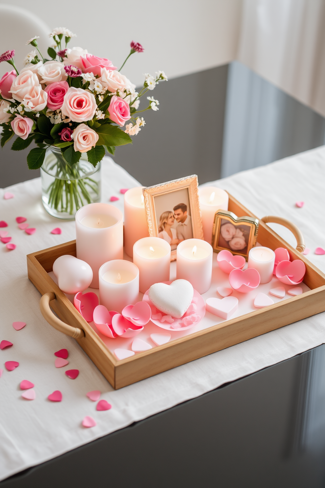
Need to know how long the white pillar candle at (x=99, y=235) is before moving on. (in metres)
0.14
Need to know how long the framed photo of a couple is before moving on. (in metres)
0.14
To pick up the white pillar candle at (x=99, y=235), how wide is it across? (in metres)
0.08
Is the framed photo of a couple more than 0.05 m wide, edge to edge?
Yes.
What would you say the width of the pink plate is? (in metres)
0.09
